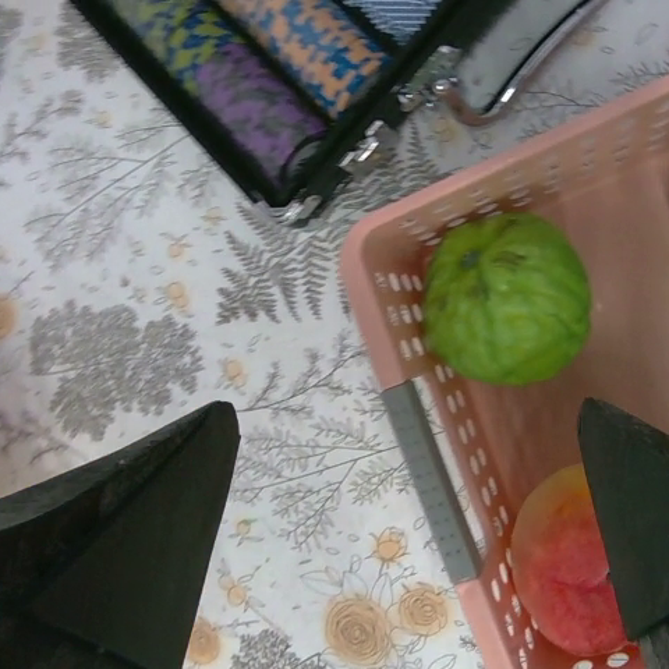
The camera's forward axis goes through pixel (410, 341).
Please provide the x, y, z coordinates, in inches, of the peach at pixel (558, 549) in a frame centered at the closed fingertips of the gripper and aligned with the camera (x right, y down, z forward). (2.2, 2.4, 3.1)
